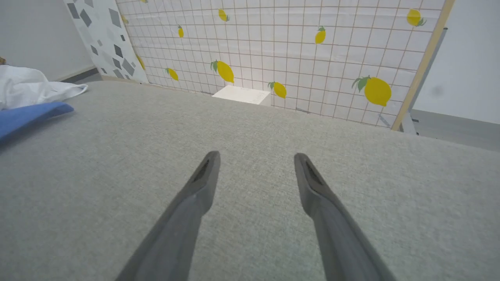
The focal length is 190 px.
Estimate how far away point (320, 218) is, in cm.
7.3
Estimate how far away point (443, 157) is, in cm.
17.3
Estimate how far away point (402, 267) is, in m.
0.100
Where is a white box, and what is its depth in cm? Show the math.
Pixel: (233, 93)
Opposite edges: (219, 90), (271, 99)
Apparent size = √((271 - 219)² + (99 - 90)²) = 53 px
Real size ≈ 23.7 cm
Distance from the camera = focal length × real size / apparent size = 190 × 23.7 / 53 = 85.0 cm
